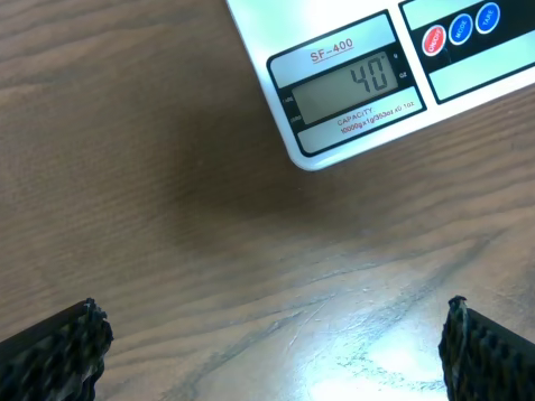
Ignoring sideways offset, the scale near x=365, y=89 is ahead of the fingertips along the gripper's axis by 0.121 metres.
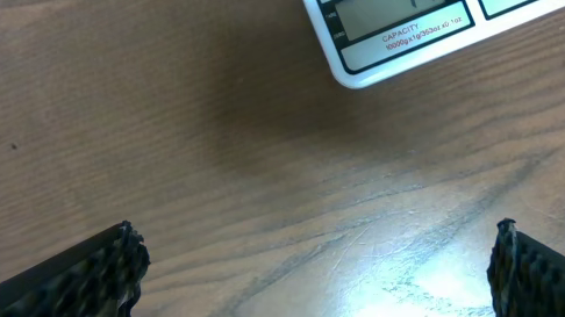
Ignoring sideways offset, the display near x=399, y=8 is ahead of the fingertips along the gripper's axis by 0.119 metres.
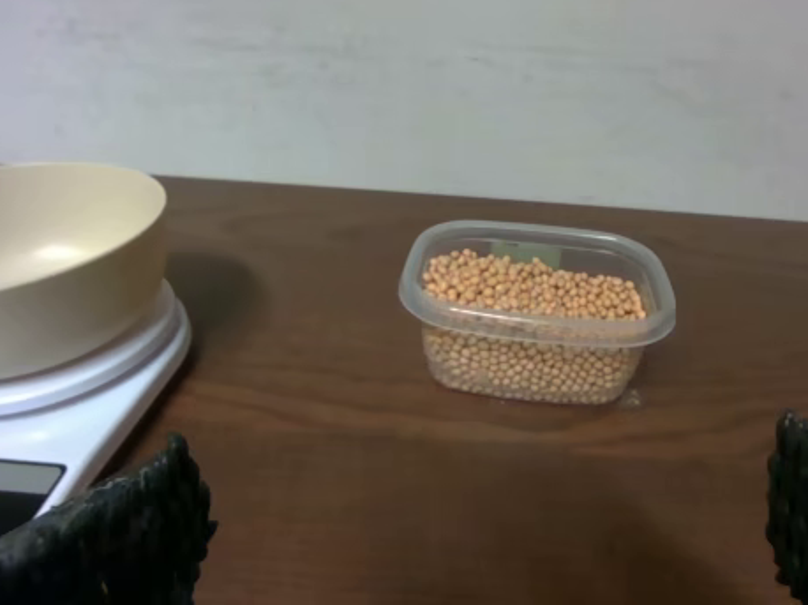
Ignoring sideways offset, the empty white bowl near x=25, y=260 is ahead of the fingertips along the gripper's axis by 0.268 metres.
